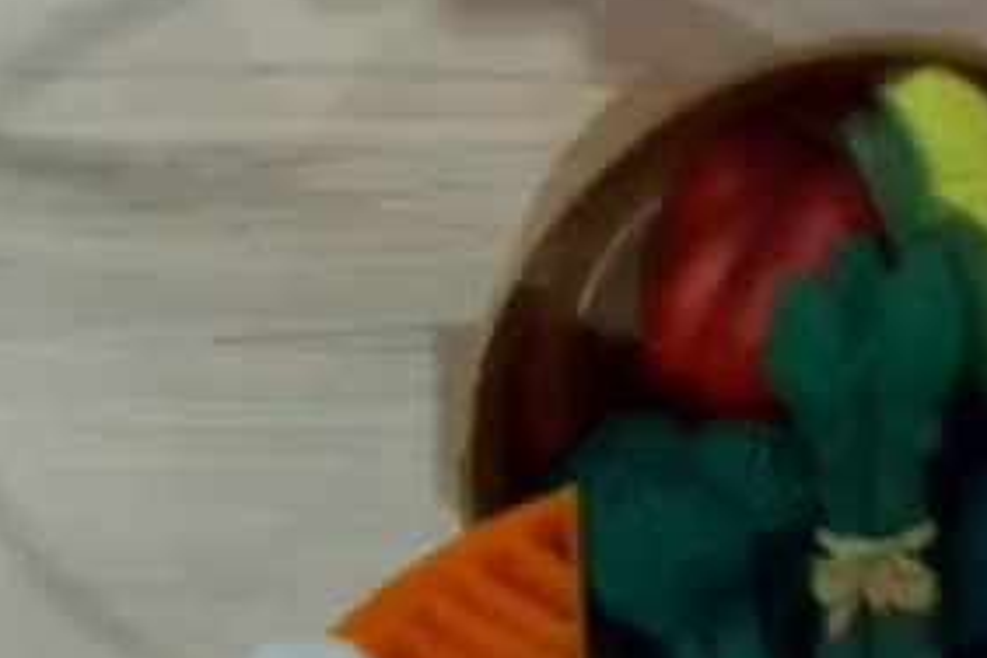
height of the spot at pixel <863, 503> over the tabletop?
9.6 cm
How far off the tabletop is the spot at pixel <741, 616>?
9.2 cm
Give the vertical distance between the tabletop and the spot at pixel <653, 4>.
0.0 cm
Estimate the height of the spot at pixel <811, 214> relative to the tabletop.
6.9 cm
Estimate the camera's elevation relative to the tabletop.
31.1 cm
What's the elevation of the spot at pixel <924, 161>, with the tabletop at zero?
9.9 cm
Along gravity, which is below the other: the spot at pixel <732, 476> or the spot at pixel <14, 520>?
The spot at pixel <14, 520>
